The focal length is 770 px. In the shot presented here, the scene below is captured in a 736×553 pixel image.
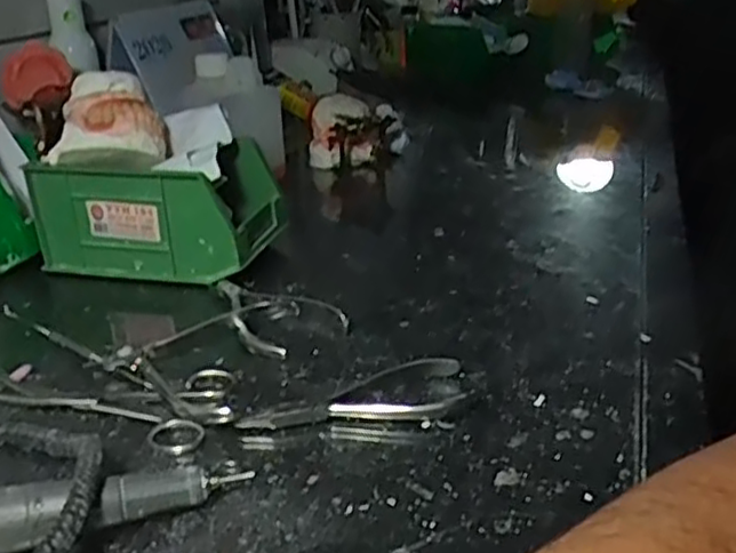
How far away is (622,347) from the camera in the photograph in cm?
46.0

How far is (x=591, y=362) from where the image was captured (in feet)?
1.46

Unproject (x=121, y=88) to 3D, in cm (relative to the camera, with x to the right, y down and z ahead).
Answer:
(-18.5, -14.1, 57.7)

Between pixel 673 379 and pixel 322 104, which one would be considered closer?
pixel 673 379

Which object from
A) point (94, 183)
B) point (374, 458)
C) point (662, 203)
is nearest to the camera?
point (374, 458)

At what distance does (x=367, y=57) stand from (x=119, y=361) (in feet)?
3.79

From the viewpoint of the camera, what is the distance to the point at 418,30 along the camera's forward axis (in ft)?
4.95

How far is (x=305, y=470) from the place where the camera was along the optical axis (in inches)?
14.56

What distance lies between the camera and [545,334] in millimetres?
487

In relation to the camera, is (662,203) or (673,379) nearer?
(673,379)

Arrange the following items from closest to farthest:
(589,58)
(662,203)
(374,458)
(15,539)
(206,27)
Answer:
(15,539) < (374,458) < (662,203) < (206,27) < (589,58)

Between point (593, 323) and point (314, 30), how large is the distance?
3.451 ft

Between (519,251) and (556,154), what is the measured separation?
100.5cm

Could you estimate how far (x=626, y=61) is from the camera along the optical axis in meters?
1.44

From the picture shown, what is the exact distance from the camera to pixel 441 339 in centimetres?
48.2

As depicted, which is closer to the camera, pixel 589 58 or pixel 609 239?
pixel 609 239

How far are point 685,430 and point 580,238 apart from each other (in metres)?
0.26

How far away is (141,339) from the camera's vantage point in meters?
0.62

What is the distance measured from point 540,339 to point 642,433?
106mm

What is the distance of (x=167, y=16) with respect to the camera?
37.39 inches

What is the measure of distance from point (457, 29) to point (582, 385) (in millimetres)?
1115

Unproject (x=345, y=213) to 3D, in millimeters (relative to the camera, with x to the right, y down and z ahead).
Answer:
(-25, -71, 858)

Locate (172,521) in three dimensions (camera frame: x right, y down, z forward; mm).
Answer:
(-87, 108, 339)
